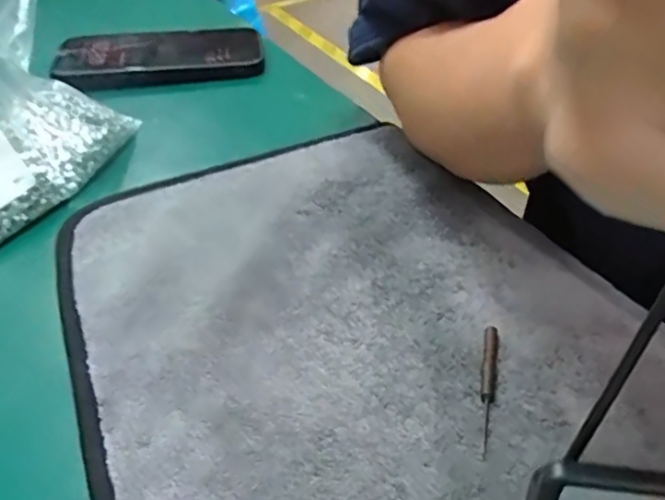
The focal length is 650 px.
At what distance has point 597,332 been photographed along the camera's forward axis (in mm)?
261

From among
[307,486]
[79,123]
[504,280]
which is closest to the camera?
[307,486]

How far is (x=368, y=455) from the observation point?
0.735 feet

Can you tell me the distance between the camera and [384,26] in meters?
0.326

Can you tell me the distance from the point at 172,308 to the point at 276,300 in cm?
4.5

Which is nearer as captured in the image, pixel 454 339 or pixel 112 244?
pixel 454 339

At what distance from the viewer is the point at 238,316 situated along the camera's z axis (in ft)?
0.898

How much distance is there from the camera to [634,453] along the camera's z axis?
0.222 m

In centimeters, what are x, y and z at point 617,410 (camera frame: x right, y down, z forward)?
(10.2, 5.7, 23.2)

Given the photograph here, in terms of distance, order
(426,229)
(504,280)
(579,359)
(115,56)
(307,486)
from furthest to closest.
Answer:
1. (115,56)
2. (426,229)
3. (504,280)
4. (579,359)
5. (307,486)

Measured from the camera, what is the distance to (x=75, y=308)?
282mm

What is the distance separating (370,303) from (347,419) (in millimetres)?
61

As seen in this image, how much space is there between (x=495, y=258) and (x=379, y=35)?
5.11 inches

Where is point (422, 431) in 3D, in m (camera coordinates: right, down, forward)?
(0.032, 0.065, 0.232)

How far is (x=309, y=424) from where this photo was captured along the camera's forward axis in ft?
0.768

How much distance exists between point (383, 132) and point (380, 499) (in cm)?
23.4

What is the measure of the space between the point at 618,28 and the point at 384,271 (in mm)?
209

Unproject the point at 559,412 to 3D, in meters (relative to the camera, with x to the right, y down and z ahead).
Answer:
(0.082, 0.059, 0.235)

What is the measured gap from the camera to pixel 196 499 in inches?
8.34

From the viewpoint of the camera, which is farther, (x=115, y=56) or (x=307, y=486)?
(x=115, y=56)

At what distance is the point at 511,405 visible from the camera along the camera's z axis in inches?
9.40

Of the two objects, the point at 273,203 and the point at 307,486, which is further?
the point at 273,203

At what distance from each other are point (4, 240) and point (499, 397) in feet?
0.808
